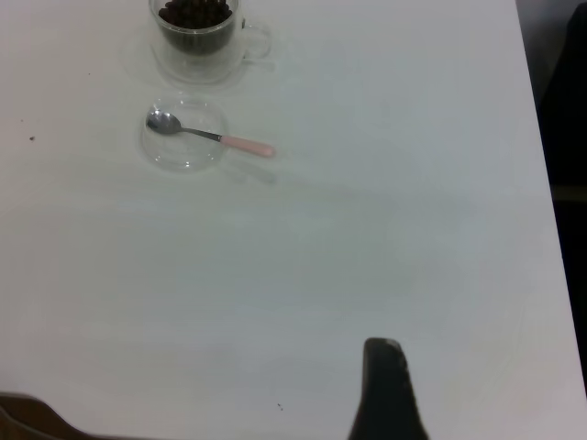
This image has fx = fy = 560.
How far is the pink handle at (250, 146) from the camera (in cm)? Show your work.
True span ≈ 5.6 cm
Edge pixels: (220, 139), (274, 152)
Span in pixels = √((274 − 220)² + (152 − 139)²) = 56 px
Depth = focal length × true span / span in pixels = 560 × 5.6 / 56 = 56.0 cm
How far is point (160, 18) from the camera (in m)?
0.537
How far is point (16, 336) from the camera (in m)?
0.456
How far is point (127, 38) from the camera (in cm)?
61.3
